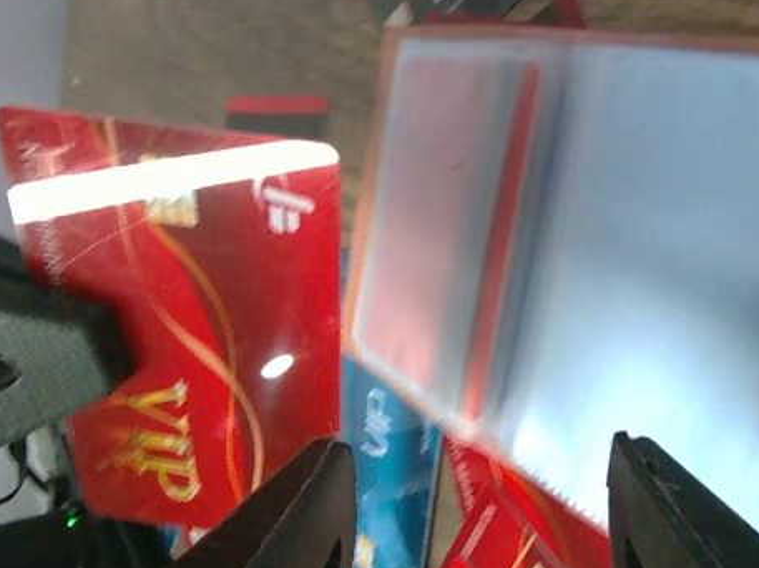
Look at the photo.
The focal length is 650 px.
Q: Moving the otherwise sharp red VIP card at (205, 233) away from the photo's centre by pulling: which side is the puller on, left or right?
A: left
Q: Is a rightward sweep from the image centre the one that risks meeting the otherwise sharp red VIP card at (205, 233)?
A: no
